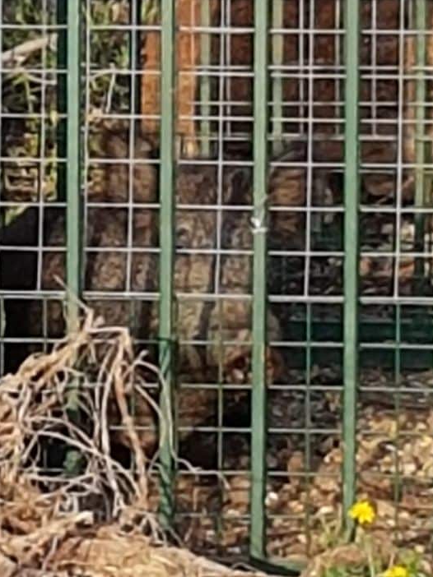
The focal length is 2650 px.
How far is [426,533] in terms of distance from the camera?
6.04 metres

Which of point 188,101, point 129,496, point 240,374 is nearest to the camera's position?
point 129,496

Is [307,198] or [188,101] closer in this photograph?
[307,198]

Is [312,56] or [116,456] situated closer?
[116,456]

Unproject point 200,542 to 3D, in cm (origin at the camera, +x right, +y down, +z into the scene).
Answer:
(-4, 57, 600)

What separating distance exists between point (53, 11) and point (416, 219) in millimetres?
1242

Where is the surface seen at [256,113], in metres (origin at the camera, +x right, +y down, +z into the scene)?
(0.08, -0.37, 5.64)

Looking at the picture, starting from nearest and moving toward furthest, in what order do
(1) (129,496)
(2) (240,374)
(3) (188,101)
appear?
1. (1) (129,496)
2. (2) (240,374)
3. (3) (188,101)

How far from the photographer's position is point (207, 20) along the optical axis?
7383 mm

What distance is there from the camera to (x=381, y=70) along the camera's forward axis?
746cm

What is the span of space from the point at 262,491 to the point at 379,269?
275 cm

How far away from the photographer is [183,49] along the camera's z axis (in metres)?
8.28

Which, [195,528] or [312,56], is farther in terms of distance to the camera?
[312,56]

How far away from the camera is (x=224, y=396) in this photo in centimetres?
669

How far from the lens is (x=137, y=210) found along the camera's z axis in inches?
253

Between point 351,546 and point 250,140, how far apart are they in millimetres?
2288

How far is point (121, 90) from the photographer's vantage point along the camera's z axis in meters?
7.78

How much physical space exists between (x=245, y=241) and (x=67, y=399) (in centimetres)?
123

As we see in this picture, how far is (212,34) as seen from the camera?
723cm

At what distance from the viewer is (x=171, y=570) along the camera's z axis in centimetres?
508

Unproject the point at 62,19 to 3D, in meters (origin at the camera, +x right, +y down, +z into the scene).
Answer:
(-0.44, -0.77, 7.53)

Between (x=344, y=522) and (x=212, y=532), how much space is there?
577 millimetres

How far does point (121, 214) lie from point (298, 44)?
4.97 feet
